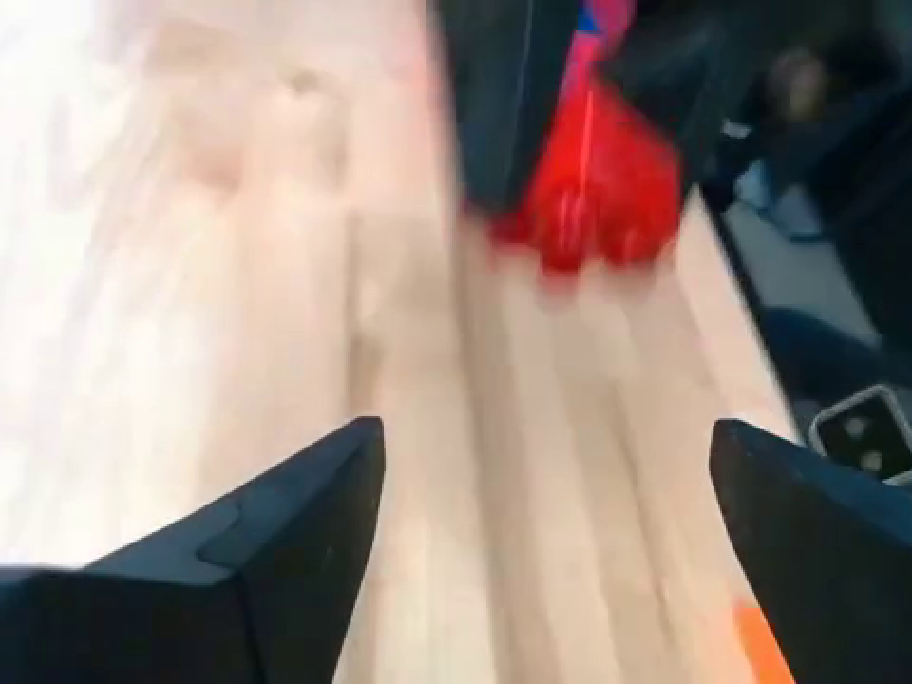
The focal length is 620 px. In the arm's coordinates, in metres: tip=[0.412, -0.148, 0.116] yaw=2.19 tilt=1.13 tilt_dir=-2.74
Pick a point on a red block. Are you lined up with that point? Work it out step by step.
Red block: pixel (591, 181)
Where the gripper would land if lowered straight down: (374, 639)
Error right in the picture ~ -0.009 m (measured in the arm's xy plane; from this camera angle, the point appears right of the landing spot)
Error up in the picture ~ 0.029 m
Picture right, in the arm's axes = (cos(yaw), sin(yaw)) = (cos(2.19), sin(2.19)) = (-0.580, 0.814)
Picture up, in the arm's axes = (-sin(yaw), cos(yaw)) = (-0.814, -0.580)
Move = error right * picture right + error up * picture up = -0.009 * (-0.580, 0.814) + 0.029 * (-0.814, -0.580) = (-0.018, -0.024) m
New position = tip + move = (0.412, -0.148) + (-0.018, -0.024) = (0.394, -0.172) m
Length of the move = sqrt((-0.018)**2 + (-0.024)**2) = 0.030 m
Lined up (within 0.02 m)? 0.030 >= 0.02, so no
